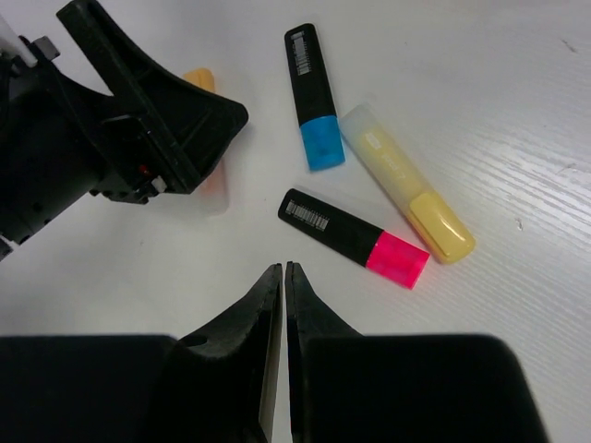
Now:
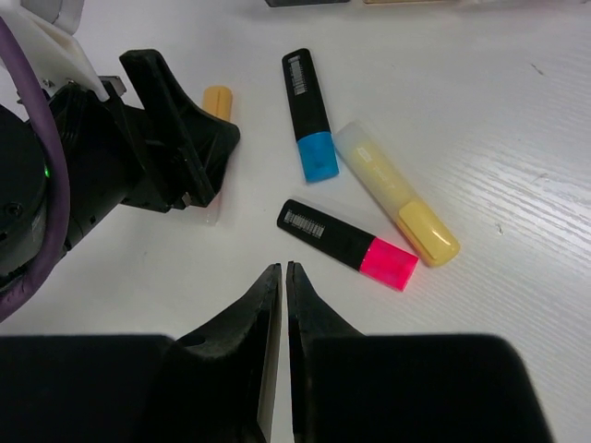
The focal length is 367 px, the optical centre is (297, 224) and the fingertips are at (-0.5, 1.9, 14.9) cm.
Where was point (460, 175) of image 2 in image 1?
[477, 165]
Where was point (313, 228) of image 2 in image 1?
[316, 220]
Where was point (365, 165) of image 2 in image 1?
[373, 153]
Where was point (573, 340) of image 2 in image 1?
out of view
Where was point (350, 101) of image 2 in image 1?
[358, 83]
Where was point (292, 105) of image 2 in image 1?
[295, 86]
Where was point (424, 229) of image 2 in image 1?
[436, 223]
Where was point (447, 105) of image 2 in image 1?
[465, 87]
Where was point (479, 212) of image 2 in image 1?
[498, 205]
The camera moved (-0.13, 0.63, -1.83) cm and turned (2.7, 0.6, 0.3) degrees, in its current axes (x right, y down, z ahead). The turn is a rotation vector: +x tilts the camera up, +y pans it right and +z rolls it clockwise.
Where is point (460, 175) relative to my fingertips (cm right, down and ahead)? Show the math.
Match in image 1: (477, 165)
Lens distortion: small
With the camera's turn undone = (477, 165) rotated by (-2.7, -0.6, -0.3) degrees = (471, 182)
Parallax in x = 471 − 460 = 11 px
Pixels from centre = 471 − 297 = 174 px
Depth = (focal length × move right − pixels from centre × move ahead) ÷ parallax = (367 × (-0.13) − 174 × (-1.83)) ÷ 11 = (-47.71 − (-318.42)) ÷ 11 = 270.71 ÷ 11 = 24.6 cm
Right of the camera = (x − centre x) × depth ÷ focal length = (460 − 297) × 24.6 ÷ 367 = 10.9 cm
Down from the camera = (y − centre y) × depth ÷ focal length = (175 − 224) × 24.6 ÷ 367 = -3.3 cm
From the fingertips = (right, down, depth) − fingertips = (10.9, -3.3, 24.6) − (-0.5, 1.9, 14.9) = (11.4, -5.2, 9.7) cm
Would the fingertips close on that exact spot? no
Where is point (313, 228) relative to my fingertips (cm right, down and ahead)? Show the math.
Match in image 1: (316, 220)
Lens distortion: small
With the camera's turn undone = (316, 220) rotated by (-2.7, -0.6, -0.3) degrees = (312, 237)
Parallax in y = 237 − 228 = 9 px, too small to triangulate
Depth ≈ 26.7 cm
Right of the camera = (x − centre x) × depth ÷ focal length = (313 − 297) × 26.7 ÷ 367 = 1.2 cm
Down from the camera = (y − centre y) × depth ÷ focal length = (228 − 224) × 26.7 ÷ 367 = 0.3 cm
From the fingertips = (right, down, depth) − fingertips = (1.2, 0.3, 26.7) − (-0.5, 1.9, 14.9) = (1.7, -1.6, 11.8) cm
Would the fingertips close on that exact spot? no
